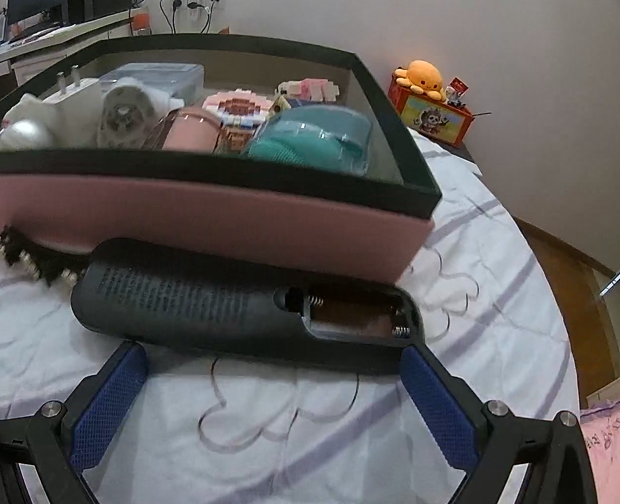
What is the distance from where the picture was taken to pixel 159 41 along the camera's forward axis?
22.6cm

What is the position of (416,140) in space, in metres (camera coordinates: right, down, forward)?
(0.104, -0.106, 0.266)

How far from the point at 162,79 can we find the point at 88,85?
2.45 inches

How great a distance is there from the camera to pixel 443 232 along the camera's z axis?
0.182 meters

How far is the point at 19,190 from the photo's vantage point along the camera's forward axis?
8.9 cm

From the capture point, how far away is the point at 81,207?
0.100m

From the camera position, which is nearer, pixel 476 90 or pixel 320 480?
pixel 320 480

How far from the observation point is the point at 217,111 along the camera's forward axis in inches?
6.81

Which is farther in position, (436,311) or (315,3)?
(315,3)

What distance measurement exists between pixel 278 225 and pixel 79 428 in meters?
0.094

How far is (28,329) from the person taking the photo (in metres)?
0.087

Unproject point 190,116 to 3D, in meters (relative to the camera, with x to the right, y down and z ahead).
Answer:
(-0.057, -0.067, 0.130)

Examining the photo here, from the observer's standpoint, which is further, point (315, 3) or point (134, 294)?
point (315, 3)

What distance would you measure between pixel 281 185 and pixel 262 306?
1.73 inches

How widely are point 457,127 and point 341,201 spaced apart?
1.181 m

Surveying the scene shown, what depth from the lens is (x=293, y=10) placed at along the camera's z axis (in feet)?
3.008

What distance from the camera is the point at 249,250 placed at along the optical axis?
0.121 metres

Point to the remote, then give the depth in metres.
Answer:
(248,311), 0.106 metres
